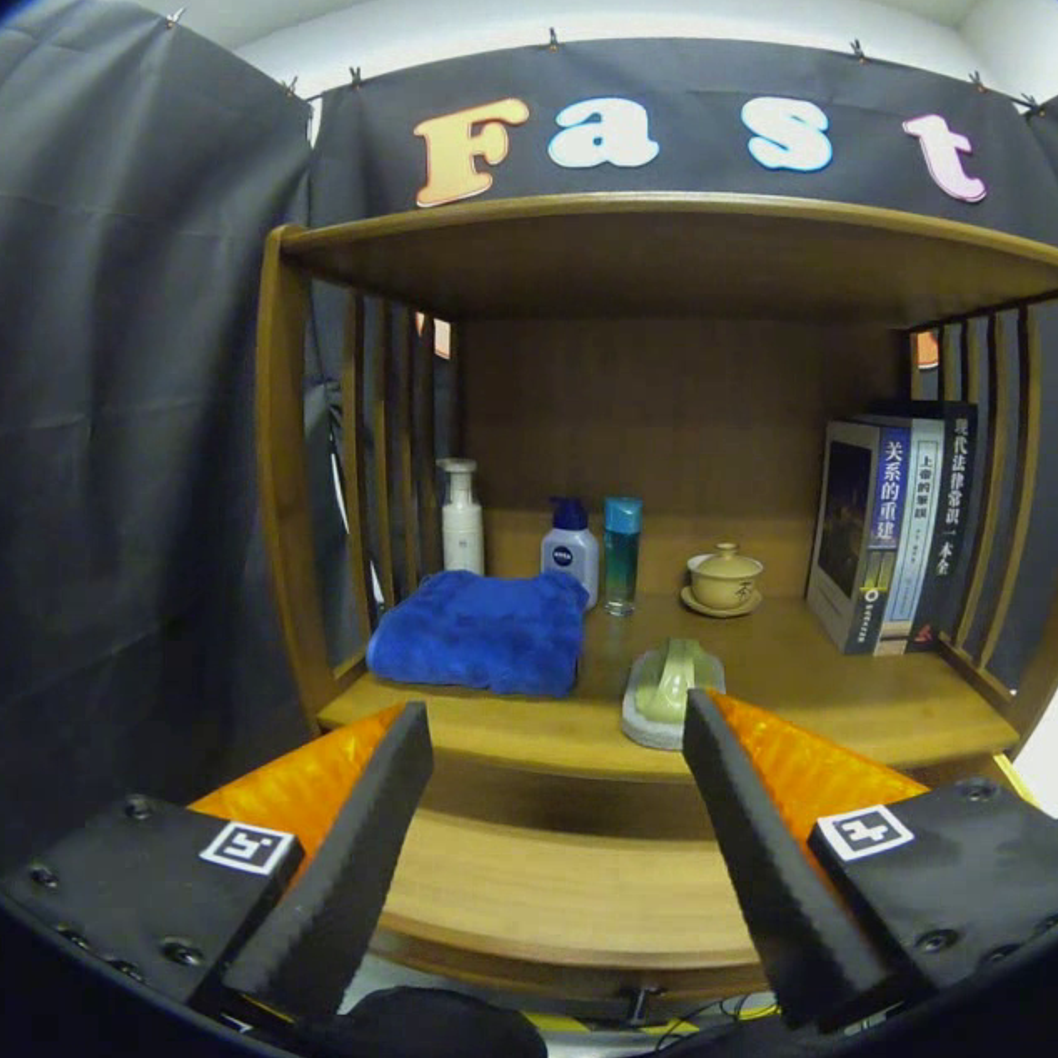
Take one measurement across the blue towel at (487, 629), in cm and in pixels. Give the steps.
Actual size ≈ 15.8 cm
Edge pixels: (381, 622), (581, 636)
Size in pixels = √((581 - 381)² + (636 - 622)²) = 200 px
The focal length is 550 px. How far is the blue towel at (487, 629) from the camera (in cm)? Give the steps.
Distance = focal length × actual size / size in pixels = 550 × 15.8 / 200 = 43.5 cm
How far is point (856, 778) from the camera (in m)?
0.08
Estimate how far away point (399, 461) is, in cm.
49.6
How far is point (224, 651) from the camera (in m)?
0.87
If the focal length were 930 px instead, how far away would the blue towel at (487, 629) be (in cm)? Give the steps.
Distance = focal length × actual size / size in pixels = 930 × 15.8 / 200 = 73.5 cm
